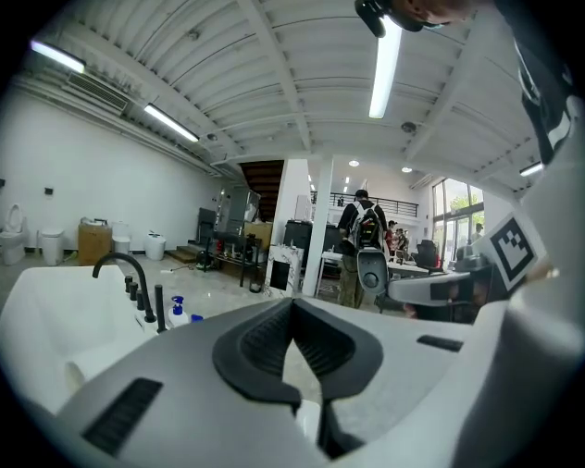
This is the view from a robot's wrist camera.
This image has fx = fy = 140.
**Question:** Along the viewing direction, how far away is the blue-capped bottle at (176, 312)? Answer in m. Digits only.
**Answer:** 0.32

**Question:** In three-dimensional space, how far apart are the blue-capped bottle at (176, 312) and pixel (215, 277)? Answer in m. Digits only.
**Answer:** 2.37

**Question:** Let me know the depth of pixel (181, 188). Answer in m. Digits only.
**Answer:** 3.07

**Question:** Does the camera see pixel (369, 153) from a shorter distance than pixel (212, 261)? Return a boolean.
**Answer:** True

